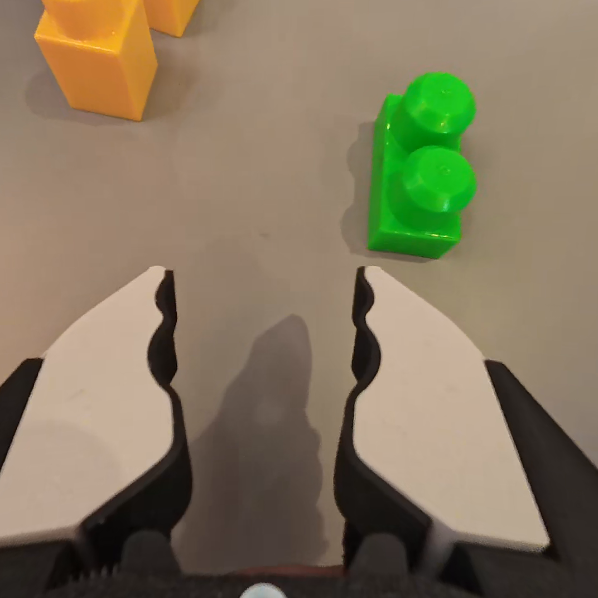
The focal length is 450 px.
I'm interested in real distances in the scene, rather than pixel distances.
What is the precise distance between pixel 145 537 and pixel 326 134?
0.18 meters

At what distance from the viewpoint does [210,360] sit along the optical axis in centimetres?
17.2

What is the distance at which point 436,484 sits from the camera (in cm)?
6.9

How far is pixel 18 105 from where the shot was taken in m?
0.19

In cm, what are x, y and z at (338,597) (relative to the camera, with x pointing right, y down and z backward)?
(0.4, 3.4, -5.1)

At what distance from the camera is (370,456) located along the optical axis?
72 mm

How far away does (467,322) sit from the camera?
189 millimetres

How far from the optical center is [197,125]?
7.77 inches

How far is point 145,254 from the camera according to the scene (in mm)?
179

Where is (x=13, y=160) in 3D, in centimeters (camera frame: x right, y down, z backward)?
(-12.2, -5.9, -18.2)

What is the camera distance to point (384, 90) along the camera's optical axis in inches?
8.46

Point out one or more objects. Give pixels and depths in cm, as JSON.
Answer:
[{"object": "green two-stud block", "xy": [422, 173], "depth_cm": 15.9}]
